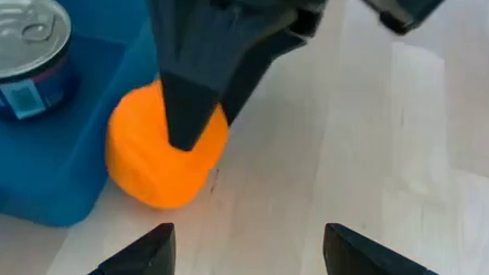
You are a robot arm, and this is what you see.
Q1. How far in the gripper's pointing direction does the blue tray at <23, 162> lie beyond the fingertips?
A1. 13.0 cm

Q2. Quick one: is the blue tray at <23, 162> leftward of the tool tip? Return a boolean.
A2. True

